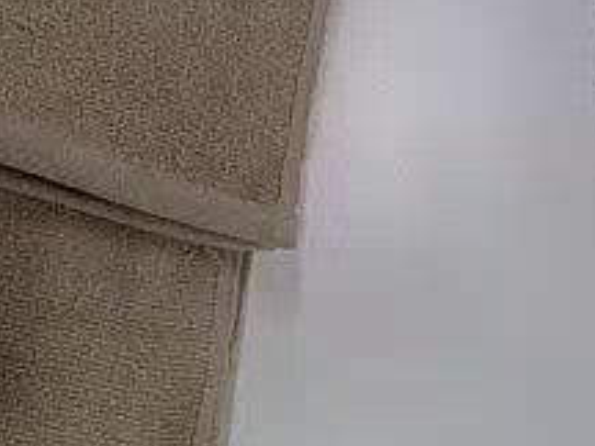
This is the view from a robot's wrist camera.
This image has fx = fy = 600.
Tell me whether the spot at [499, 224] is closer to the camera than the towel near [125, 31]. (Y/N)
N
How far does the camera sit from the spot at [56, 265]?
Approximately 19.3 centimeters
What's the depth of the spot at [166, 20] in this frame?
Approximately 23.1 centimeters
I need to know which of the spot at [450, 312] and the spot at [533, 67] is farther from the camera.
The spot at [533, 67]
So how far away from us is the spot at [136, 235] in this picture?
Approximately 20.9 centimeters
